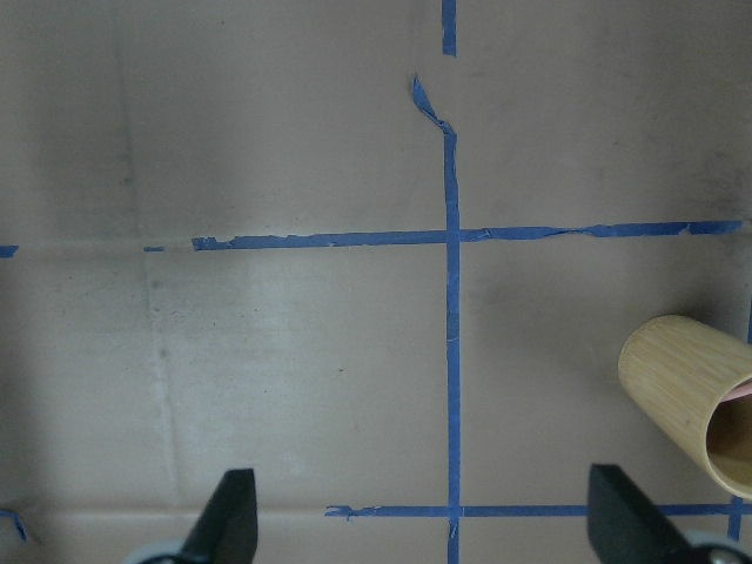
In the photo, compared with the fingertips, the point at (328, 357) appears higher.
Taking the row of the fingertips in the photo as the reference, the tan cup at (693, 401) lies above it.
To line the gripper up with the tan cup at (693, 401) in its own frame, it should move 18 cm to the right and 3 cm down.
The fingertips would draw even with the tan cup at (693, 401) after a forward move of 16 cm.
